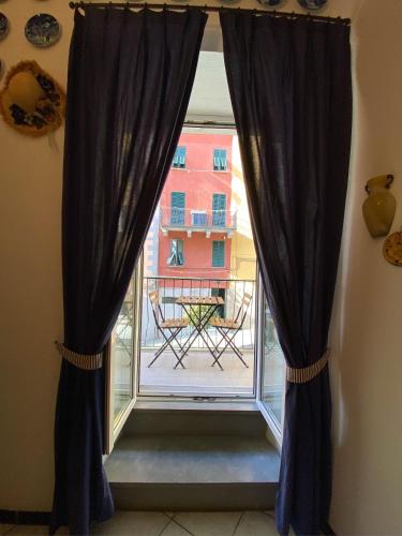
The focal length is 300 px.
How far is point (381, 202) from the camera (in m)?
1.168
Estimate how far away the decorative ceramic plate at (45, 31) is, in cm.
143.2
